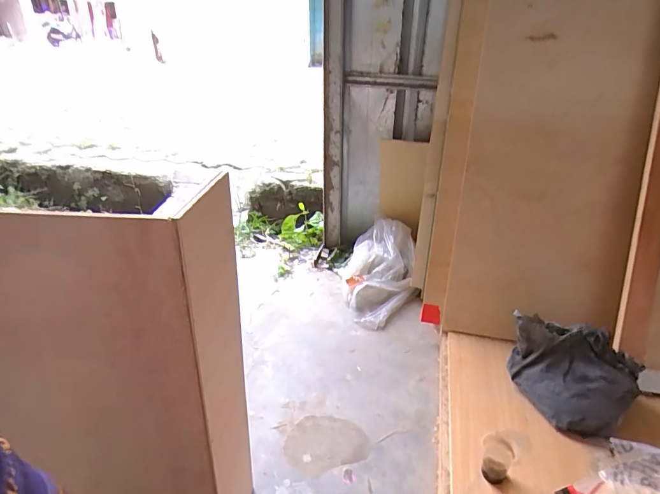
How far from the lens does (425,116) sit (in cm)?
170.8

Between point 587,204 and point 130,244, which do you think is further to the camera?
point 587,204

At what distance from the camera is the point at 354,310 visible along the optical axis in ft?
4.884

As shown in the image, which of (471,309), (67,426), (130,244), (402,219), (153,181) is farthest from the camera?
(153,181)

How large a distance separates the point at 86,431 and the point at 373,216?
1.391 meters

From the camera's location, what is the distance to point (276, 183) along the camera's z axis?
2.346m

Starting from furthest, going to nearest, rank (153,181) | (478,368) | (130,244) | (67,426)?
(153,181)
(478,368)
(67,426)
(130,244)

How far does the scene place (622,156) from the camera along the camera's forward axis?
1.117 m

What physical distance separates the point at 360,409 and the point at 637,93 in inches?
44.23

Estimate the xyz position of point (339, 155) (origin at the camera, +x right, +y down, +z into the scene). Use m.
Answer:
(0.045, -0.417, 1.869)

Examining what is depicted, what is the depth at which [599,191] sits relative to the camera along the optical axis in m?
1.142

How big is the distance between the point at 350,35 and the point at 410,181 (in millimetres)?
821

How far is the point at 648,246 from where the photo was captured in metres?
1.083

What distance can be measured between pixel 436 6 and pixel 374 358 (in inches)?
52.31

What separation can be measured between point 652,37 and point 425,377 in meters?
1.081

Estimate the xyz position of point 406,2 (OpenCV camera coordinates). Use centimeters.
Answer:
(29.1, -93.4, 156.5)

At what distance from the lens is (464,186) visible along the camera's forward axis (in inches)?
48.23

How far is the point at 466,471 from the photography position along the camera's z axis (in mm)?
862

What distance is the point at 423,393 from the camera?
1.150m

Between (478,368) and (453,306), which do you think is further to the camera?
(453,306)

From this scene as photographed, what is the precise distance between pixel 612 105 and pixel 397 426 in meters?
1.048

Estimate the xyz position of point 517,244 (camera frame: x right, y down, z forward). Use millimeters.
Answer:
(555, -8, 1211)

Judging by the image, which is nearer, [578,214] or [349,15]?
[578,214]
